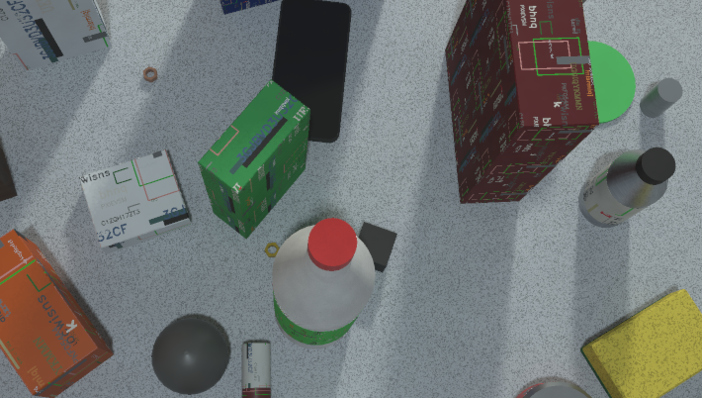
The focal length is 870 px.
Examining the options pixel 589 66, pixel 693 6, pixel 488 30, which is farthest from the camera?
pixel 693 6

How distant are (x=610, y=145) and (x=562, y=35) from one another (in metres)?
0.257

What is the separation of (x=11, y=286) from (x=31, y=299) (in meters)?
0.020

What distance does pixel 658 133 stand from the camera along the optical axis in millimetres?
893

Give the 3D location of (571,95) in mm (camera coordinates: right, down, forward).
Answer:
(164, -77, 649)

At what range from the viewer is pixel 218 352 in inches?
29.50

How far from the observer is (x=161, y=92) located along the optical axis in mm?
863

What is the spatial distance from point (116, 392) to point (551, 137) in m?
0.444

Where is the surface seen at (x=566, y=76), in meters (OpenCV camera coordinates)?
(0.161, -0.091, 0.653)

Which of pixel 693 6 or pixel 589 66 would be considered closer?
pixel 589 66

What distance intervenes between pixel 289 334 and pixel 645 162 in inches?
13.37

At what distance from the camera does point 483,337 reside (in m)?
0.826

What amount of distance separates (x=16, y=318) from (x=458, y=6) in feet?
1.729

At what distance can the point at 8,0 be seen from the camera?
73.4cm

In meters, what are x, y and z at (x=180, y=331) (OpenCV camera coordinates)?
(-0.146, 0.113, 0.746)

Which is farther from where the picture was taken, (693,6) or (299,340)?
(693,6)

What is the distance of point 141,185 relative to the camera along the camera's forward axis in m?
0.808

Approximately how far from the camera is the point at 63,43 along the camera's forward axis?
83.3cm

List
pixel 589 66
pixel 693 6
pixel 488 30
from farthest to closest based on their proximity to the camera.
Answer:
pixel 693 6, pixel 488 30, pixel 589 66

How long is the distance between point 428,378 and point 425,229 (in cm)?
14.3

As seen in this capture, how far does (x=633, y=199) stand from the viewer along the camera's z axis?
2.532 ft

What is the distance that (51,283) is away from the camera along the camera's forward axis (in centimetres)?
73.7
